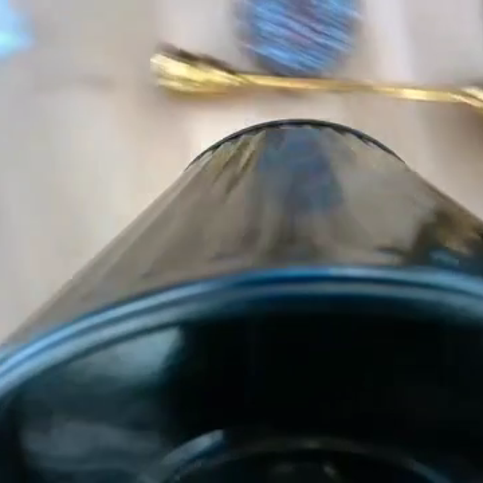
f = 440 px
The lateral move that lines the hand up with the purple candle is 2.0 centimetres to the right.
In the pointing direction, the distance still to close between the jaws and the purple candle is 20.0 centimetres.
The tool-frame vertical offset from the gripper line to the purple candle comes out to 9.1 centimetres up.
